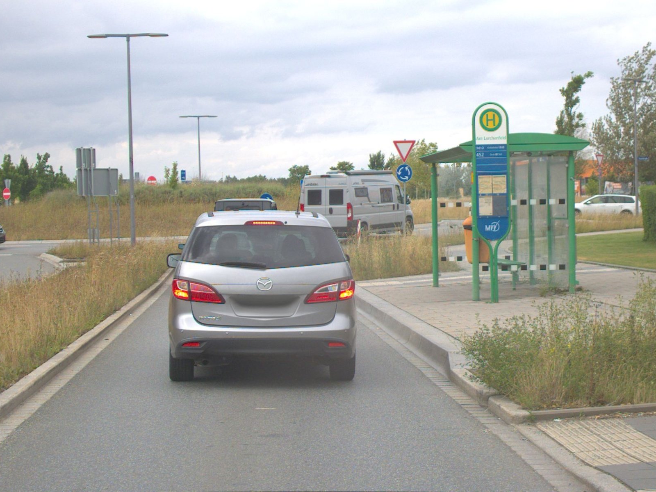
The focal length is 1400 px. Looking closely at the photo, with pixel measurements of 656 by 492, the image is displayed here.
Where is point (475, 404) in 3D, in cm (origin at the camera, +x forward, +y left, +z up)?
(1163, -122, -131)

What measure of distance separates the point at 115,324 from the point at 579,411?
10.2 metres

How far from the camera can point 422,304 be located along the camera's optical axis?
72.2 ft

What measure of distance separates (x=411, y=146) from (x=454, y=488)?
126ft

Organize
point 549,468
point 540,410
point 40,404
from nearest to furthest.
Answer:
1. point 549,468
2. point 540,410
3. point 40,404

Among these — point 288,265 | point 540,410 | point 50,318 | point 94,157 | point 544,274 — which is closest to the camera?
point 540,410

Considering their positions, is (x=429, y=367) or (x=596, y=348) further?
(x=429, y=367)

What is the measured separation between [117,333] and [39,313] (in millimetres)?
1996

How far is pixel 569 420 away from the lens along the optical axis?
10151 millimetres

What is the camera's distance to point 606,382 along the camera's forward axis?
34.7 ft

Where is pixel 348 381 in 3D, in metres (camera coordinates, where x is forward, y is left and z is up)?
(12.48, -0.18, -1.19)

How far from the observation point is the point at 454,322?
1829cm

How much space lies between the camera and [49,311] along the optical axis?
18632mm

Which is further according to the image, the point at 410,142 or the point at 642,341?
the point at 410,142

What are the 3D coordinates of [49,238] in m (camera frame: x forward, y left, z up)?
(55.70, 11.05, 0.28)

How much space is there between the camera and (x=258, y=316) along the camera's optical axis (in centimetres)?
1231

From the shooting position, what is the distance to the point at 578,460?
28.9 ft

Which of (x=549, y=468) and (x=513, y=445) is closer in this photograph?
(x=549, y=468)

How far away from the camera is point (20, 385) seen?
1206 cm

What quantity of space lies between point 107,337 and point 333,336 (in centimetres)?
583

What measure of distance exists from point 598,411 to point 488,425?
81 cm

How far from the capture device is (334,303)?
12301 millimetres

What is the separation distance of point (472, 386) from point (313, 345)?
154cm
